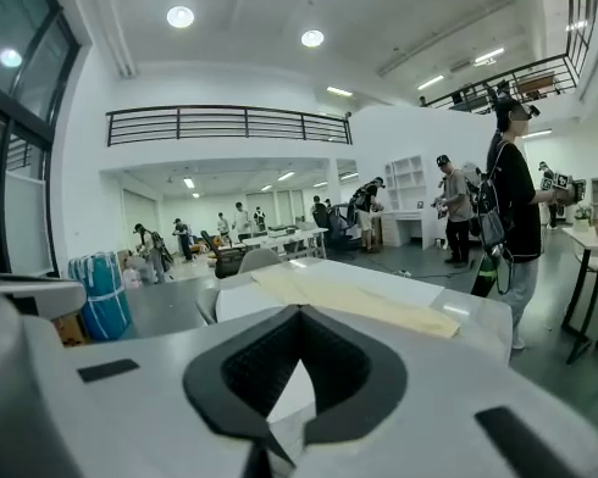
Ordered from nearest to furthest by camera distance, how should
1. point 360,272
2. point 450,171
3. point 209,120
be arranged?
point 360,272, point 450,171, point 209,120

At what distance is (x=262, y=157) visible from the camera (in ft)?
12.747

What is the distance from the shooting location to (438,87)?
4895 millimetres

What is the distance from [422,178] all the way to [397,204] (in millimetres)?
854

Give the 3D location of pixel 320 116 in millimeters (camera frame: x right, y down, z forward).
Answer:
(617, -3473, 4532)

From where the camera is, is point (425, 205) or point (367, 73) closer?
point (425, 205)

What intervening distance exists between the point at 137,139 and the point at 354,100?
8055 mm

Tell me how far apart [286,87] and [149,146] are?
3.969 metres

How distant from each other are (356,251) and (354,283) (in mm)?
3334

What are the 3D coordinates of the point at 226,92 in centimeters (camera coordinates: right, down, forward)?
(-183.1, -358.6, 352.6)

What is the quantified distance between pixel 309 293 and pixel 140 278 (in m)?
4.653

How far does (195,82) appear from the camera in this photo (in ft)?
10.340

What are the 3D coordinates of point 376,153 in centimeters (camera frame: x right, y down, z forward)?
(201.1, -217.2, 420.0)

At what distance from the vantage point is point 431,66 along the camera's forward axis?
4.175 m

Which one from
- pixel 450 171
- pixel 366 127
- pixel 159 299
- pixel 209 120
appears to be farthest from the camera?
pixel 366 127

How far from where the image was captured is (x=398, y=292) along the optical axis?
0.638 m

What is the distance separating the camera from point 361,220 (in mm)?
3707

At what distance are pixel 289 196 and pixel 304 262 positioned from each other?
6.840 m

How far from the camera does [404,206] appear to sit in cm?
386.0

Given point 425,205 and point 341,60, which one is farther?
point 341,60

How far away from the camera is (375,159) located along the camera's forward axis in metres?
4.270

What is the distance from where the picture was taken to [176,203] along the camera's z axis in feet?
20.465

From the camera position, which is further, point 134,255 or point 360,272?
point 134,255
